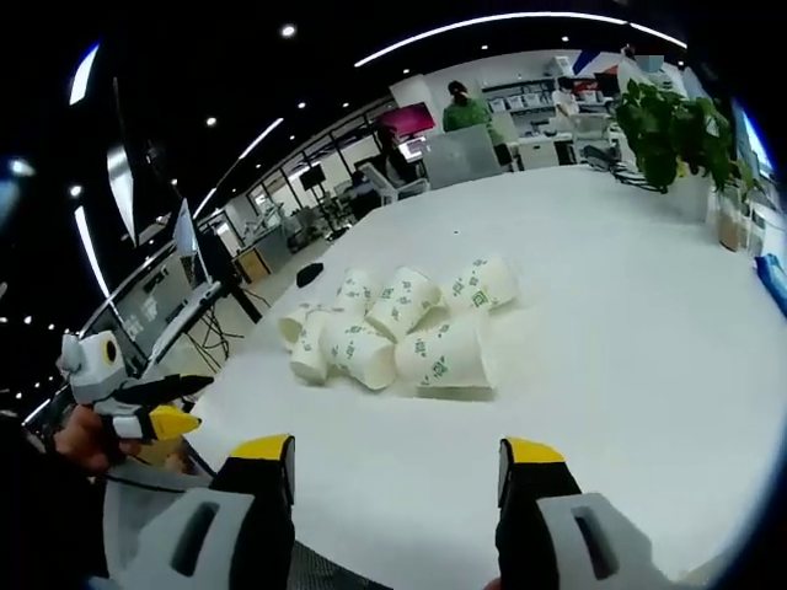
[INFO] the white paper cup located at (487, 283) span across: 5.5 centimetres
